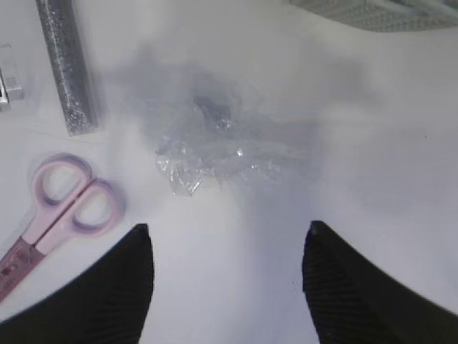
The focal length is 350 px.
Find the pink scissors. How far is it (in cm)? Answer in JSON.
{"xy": [61, 212], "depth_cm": 20.7}
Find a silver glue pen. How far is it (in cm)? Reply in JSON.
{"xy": [66, 68], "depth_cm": 19.1}
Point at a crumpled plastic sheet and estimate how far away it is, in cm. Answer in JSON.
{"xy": [218, 154], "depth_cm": 21.5}
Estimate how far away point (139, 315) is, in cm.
10.2
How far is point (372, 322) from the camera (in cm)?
6.9
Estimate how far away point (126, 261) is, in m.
0.091
